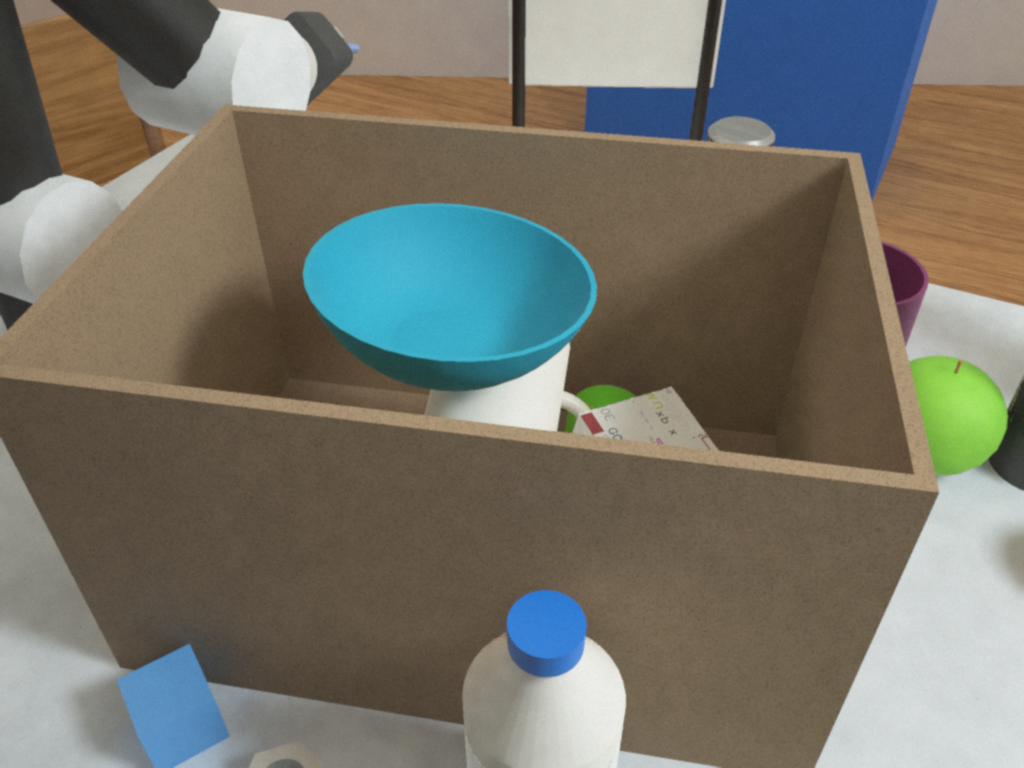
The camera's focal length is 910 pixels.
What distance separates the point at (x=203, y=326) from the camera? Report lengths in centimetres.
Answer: roughly 55.6cm
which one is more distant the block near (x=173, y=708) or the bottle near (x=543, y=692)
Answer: the block
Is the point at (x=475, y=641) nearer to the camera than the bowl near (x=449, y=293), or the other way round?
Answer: the point at (x=475, y=641)
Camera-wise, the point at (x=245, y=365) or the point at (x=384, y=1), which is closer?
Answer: the point at (x=245, y=365)
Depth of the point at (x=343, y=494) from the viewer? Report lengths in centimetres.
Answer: roughly 38.3cm
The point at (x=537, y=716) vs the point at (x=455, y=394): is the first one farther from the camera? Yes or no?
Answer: no
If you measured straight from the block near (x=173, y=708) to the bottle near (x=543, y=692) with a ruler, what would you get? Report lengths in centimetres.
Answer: roughly 21.7cm
